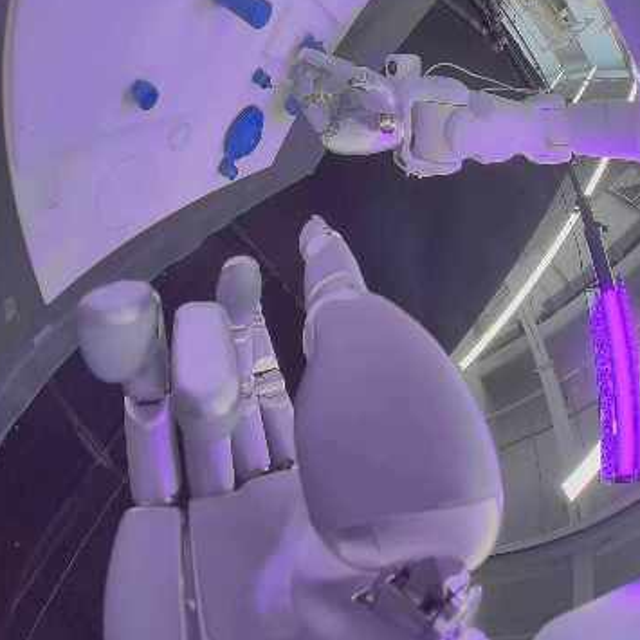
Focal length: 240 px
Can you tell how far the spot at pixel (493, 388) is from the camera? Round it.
219 cm
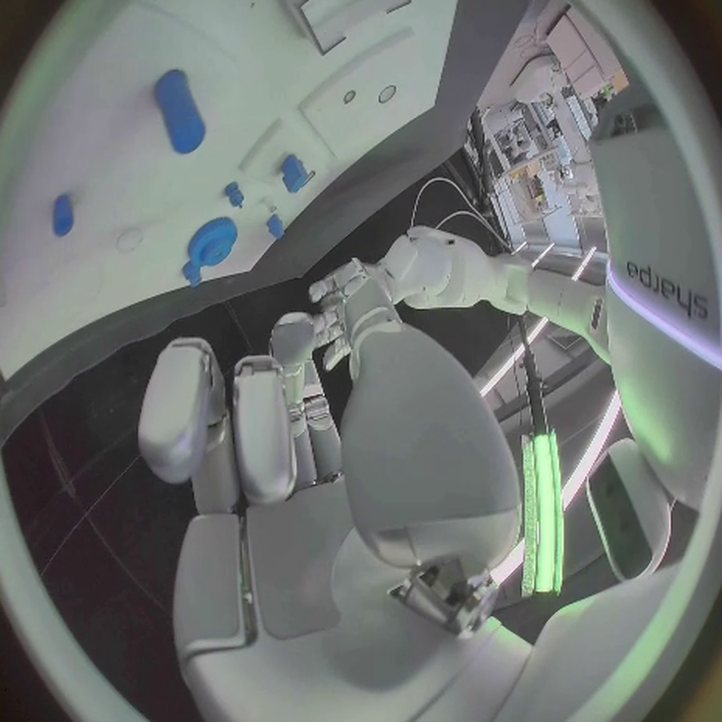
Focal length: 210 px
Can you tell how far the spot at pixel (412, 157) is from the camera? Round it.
35 cm
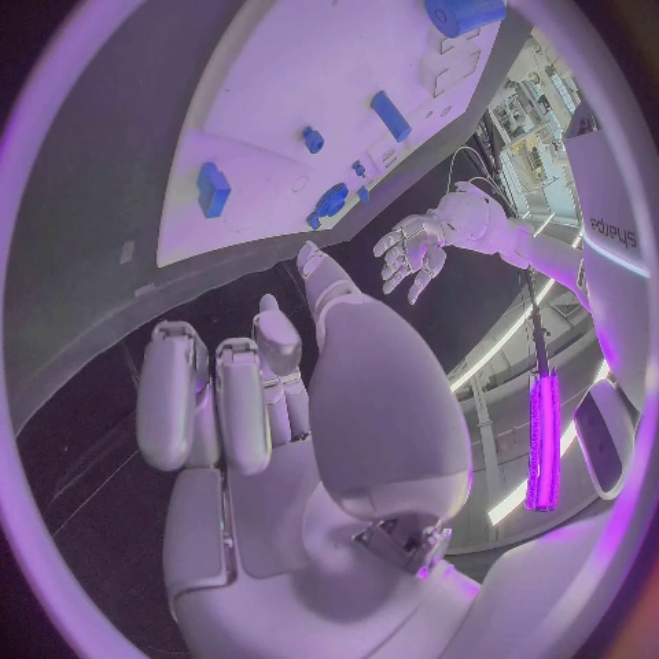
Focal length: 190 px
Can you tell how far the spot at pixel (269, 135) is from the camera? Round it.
9 cm
